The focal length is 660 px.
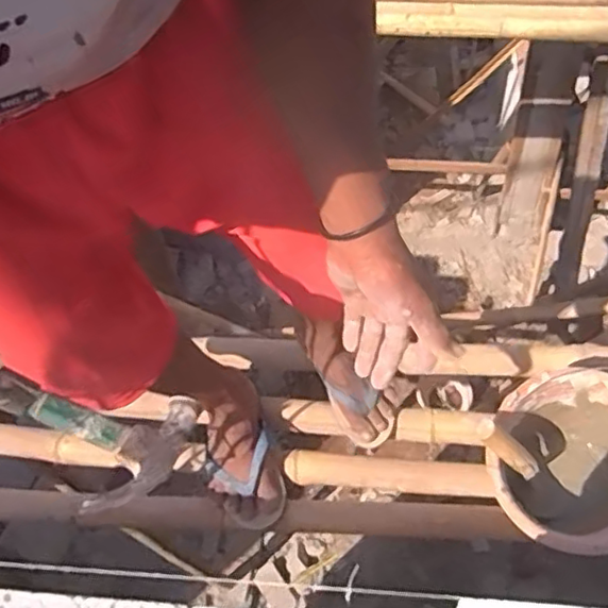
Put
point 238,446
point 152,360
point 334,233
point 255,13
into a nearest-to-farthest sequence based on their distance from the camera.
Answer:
point 255,13
point 334,233
point 152,360
point 238,446

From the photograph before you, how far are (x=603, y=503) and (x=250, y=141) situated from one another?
75.9 cm

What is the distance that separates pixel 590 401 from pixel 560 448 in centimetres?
11.1

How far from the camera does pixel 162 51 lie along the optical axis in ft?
1.81

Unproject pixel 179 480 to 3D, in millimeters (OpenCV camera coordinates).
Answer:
(-204, 293, 1162)

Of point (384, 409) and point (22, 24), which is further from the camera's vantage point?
point (384, 409)

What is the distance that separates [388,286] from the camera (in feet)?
1.69

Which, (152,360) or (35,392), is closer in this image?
(35,392)

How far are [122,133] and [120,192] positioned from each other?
63 mm

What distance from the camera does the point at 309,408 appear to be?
116.1 cm

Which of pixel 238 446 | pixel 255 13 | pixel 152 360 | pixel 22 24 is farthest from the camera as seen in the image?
pixel 238 446

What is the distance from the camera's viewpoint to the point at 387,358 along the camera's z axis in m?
0.60

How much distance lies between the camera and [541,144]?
268.9cm

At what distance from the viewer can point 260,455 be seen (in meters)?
1.09

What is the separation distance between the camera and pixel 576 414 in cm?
101.2

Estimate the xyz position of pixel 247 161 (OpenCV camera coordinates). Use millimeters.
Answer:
(-53, -138, 641)

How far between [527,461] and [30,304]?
649 mm

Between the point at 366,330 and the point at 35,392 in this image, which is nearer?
the point at 35,392

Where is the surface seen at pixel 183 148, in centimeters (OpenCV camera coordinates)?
(-10.6, -14.0, 60.3)

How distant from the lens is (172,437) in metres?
0.49

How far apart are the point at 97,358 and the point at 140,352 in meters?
0.06

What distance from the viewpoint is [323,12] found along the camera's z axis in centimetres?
46.1

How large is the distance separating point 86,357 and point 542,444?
0.71 meters
